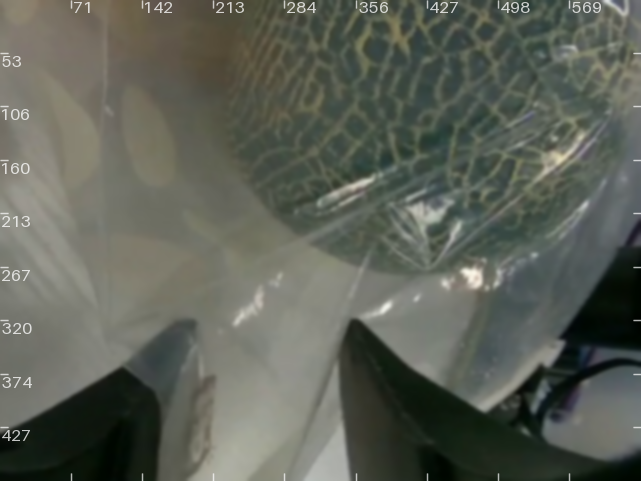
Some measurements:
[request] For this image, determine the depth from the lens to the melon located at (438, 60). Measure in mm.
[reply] I'd estimate 134 mm.
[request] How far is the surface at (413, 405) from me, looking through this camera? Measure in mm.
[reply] Its depth is about 93 mm.
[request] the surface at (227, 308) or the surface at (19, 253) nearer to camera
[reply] The surface at (19, 253) is nearer the lens.
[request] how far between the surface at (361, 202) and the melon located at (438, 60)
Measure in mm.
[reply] Just about 36 mm.
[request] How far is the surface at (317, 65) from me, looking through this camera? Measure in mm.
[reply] It's about 142 mm away.
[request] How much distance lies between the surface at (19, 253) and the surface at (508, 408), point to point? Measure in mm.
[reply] The distance is about 316 mm.
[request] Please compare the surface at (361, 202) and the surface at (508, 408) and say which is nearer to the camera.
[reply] The surface at (361, 202) is closer.
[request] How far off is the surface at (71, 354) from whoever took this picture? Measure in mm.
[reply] About 161 mm from the camera.
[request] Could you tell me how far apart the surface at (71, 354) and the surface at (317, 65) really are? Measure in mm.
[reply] About 103 mm.
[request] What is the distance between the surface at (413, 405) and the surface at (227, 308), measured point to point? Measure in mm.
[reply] approx 111 mm
